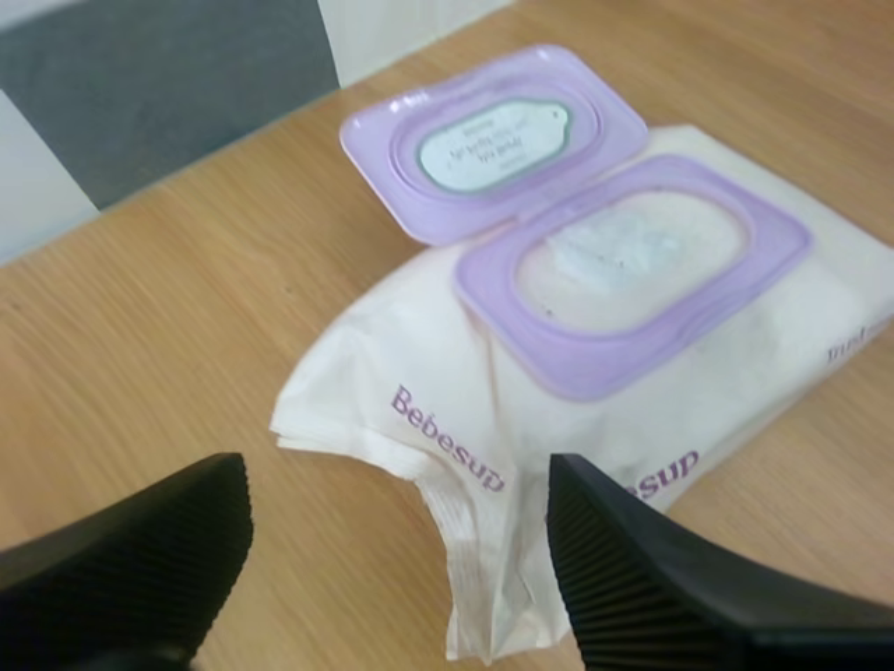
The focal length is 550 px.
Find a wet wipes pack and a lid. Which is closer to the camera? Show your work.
Wet wipes pack: pixel (625, 297), depth ≈ 16.0 cm
Lid: pixel (457, 154), depth ≈ 19.9 cm
Depths: 16.0 < 19.9
Closer to the camera: wet wipes pack
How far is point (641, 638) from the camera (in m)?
0.07
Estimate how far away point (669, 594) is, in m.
0.07
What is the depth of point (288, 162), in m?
0.30
